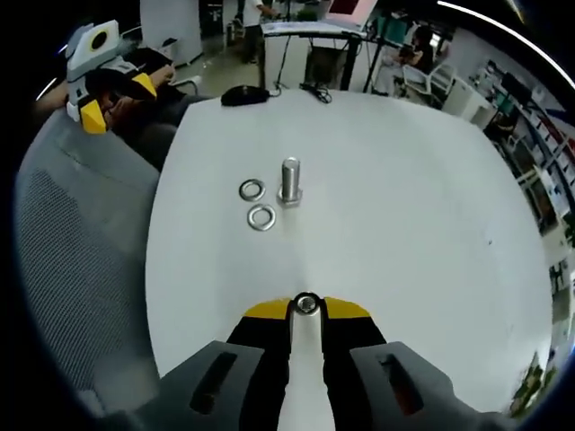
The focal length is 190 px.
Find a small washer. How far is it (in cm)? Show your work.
Location: (260, 226)
Opposite edges: (247, 217), (275, 217)
Size in pixels = 275 − 247 = 28 px
Actual size ≈ 3.5 cm
Depth = focal length × actual size ÷ size in pixels = 190 × 3.5 ÷ 28 = 23.8 cm
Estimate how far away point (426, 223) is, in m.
0.253
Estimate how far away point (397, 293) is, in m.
0.200
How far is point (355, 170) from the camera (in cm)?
28.8
